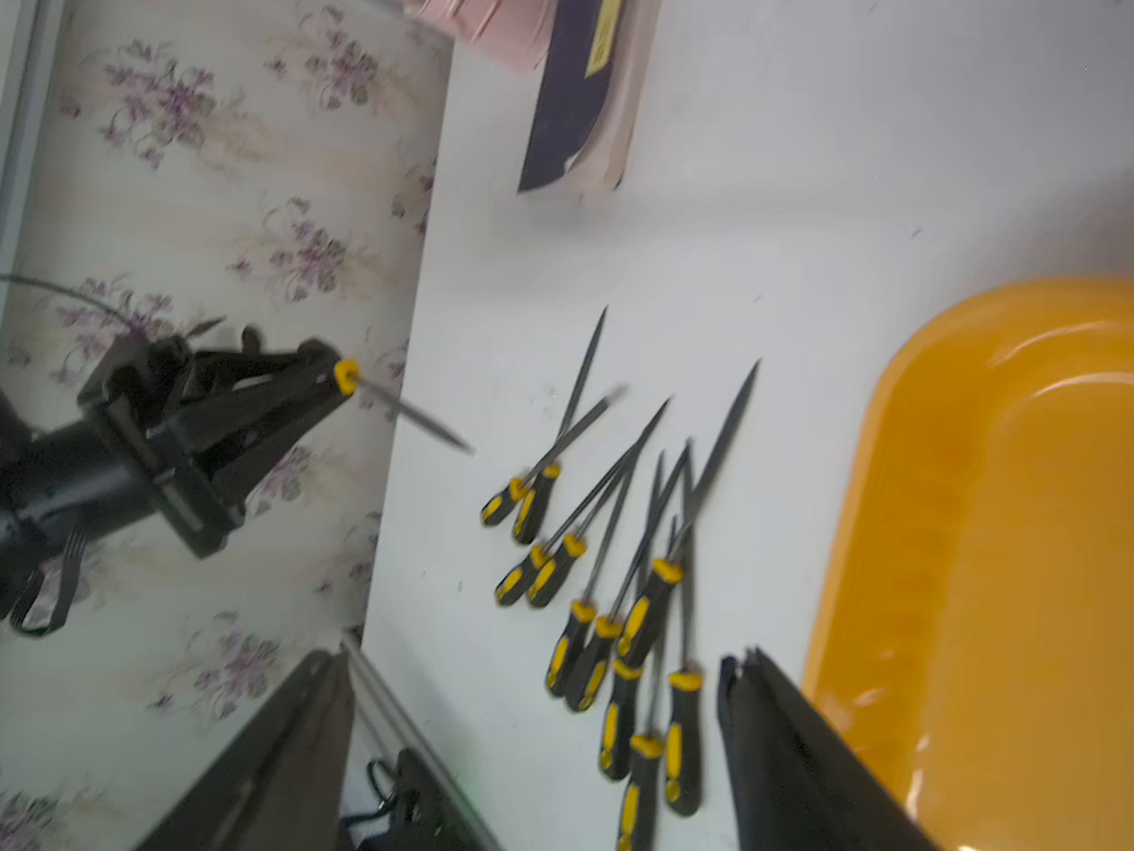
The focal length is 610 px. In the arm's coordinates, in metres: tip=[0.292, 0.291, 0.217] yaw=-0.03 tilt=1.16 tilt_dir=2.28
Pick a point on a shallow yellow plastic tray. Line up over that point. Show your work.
Shallow yellow plastic tray: pixel (1096, 656)
Spot straight below the gripper: (1048, 608)
Offset right in the picture: about 0.009 m
Offset up in the picture: about -0.013 m
Picture right, in the arm's axes = (cos(yaw), sin(yaw)) = (cos(-0.03), sin(-0.03)) = (1.000, -0.030)
Picture up, in the arm's axes = (-sin(yaw), cos(yaw)) = (0.030, 1.000)
Move = offset right * picture right + offset up * picture up = 0.009 * (1.000, -0.030) + (-0.013) * (0.030, 1.000) = (0.009, -0.013) m
Target = tip + move = (0.292, 0.291) + (0.009, -0.013) = (0.301, 0.278) m
Distance to move = sqrt(0.009^2 + (-0.013)^2) = 0.016 m
Lined up already (within 0.02 m)? 0.016 < 0.02, so yes
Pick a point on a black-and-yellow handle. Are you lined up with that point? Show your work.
Black-and-yellow handle: pixel (684, 780)
Spot straight below the gripper: (1048, 608)
Offset right in the picture: about -0.160 m
Offset up in the picture: about -0.090 m
Picture right, in the arm's axes = (cos(yaw), sin(yaw)) = (cos(-0.03), sin(-0.03)) = (1.000, -0.030)
Picture up, in the arm's axes = (-sin(yaw), cos(yaw)) = (0.030, 1.000)
Move = offset right * picture right + offset up * picture up = -0.160 * (1.000, -0.030) + (-0.090) * (0.030, 1.000) = (-0.163, -0.085) m
Target = tip + move = (0.292, 0.291) + (-0.163, -0.085) = (0.129, 0.206) m
Distance to move = sqrt((-0.163)^2 + (-0.085)^2) = 0.184 m
Lined up (within 0.02 m)? 0.184 >= 0.02, so no
